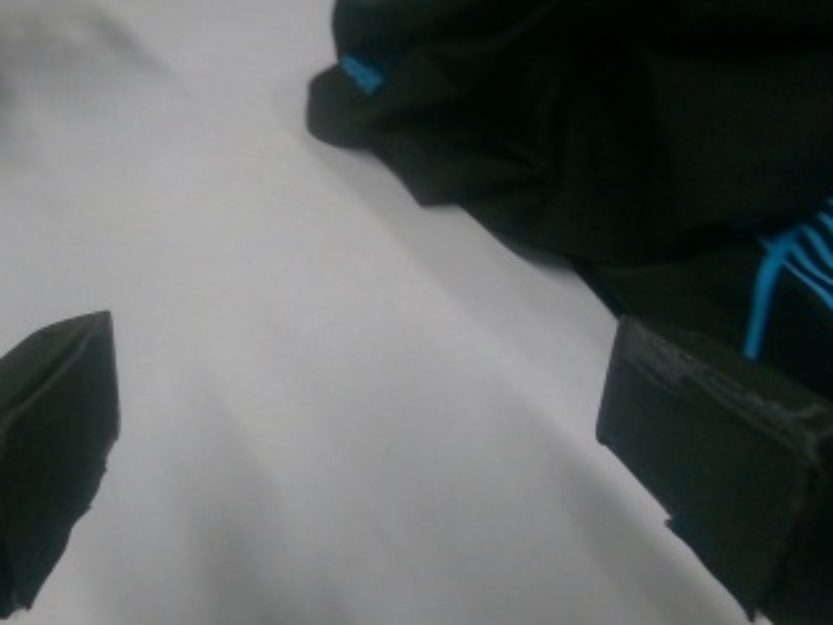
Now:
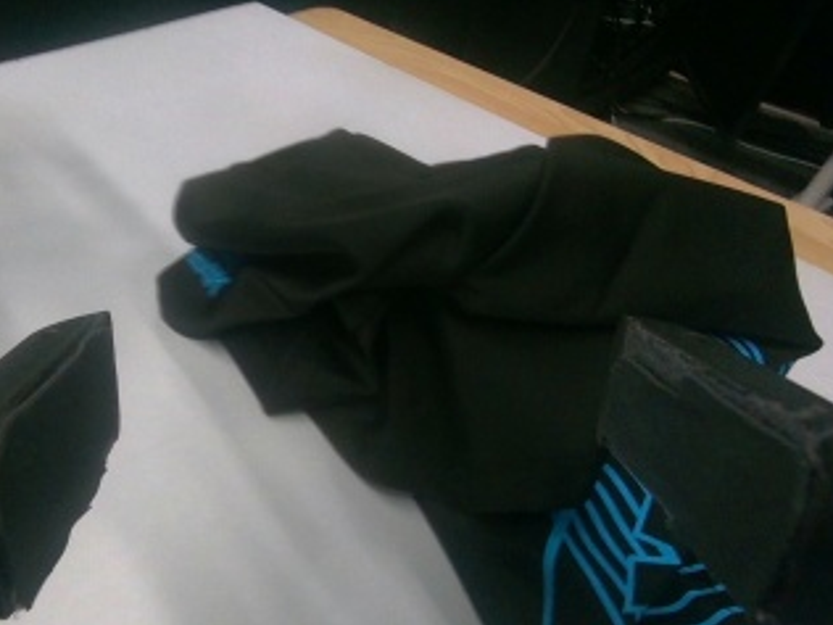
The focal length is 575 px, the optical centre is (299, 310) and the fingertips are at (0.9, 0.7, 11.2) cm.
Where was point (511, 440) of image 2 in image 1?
[722, 156]
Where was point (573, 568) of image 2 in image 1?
[800, 288]
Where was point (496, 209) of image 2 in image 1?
out of view
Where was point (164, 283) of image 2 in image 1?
[315, 93]
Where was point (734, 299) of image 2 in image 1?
out of view
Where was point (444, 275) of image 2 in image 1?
out of view
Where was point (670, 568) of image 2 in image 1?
out of view
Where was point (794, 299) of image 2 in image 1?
out of view
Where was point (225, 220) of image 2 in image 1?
[392, 0]
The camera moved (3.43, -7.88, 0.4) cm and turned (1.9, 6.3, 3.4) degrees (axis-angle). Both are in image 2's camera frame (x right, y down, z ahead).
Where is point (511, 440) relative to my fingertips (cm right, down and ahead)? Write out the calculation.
Match in image 1: (722, 156)
Lens distortion: small
Corrected for the turn = (722, 156) rotated by (-1.9, -6.3, -3.4) degrees = (620, 165)
Parallax in y = 165 - 440 = -275 px
Pixels from centre = 165 - 310 = -145 px
Depth = (focal length * move down - pixels from centre * move ahead) / parallax = (575 * (-7.88) - (-145) * 0.4) / (-275) = (-4531 - (-58)) / (-275) = -4473 / (-275) = 16.3 cm
Right of the camera = (x - centre x) * depth / focal length = (511 - 299) * 16.3 / 575 = 6.0 cm
Down from the camera = (y - centre y) * depth / focal length = (440 - 310) * 16.3 / 575 = 3.7 cm
From the fingertips = (right, down, depth) - fingertips = (6.0, 3.7, 16.3) - (0.9, 0.7, 11.2) = (5.1, 3.0, 5.1) cm
Would the fingertips close on that exact spot? no
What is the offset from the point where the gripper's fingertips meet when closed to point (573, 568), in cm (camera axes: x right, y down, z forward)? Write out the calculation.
Match in image 1: (800, 288)
Lens distortion: small
Corrected for the turn = (800, 288) rotated by (-1.9, -6.3, -3.4) degrees = (696, 283)
Parallax in y = 283 - 568 = -285 px
Pixels from centre = 283 - 310 = -27 px
Depth = (focal length * move down - pixels from centre * move ahead) / parallax = (575 * (-7.88) - (-27) * 0.4) / (-285) = (-4531 - (-10.8)) / (-285) = -4520.2 / (-285) = 15.9 cm
Right of the camera = (x - centre x) * depth / focal length = (573 - 299) * 15.9 / 575 = 7.6 cm
Down from the camera = (y - centre y) * depth / focal length = (568 - 310) * 15.9 / 575 = 7.1 cm
From the fingertips = (right, down, depth) - fingertips = (7.6, 7.1, 15.9) - (0.9, 0.7, 11.2) = (6.7, 6.4, 4.7) cm
Would the fingertips close on that exact spot? no
